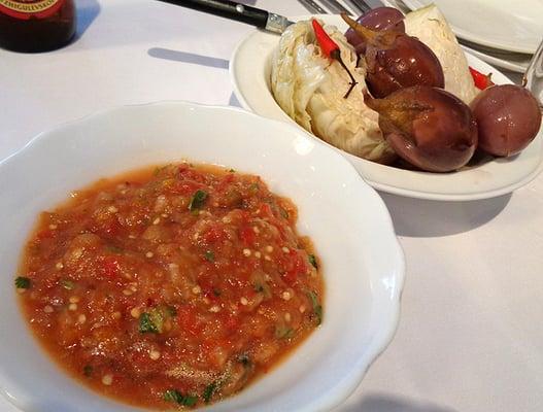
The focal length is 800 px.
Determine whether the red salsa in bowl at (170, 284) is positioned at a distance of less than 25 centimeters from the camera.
No
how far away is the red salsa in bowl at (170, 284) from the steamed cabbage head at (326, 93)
Roughly 17.5 centimeters
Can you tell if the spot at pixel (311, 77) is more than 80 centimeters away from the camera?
No
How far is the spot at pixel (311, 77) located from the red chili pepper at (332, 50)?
Roughly 2.1 centimeters
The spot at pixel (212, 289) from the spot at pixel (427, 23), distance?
Roughly 25.0 centimeters
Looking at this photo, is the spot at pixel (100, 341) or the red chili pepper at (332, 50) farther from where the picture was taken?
The red chili pepper at (332, 50)
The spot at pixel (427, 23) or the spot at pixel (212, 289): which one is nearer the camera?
The spot at pixel (212, 289)
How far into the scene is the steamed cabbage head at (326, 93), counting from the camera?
Roughly 48.7 centimeters
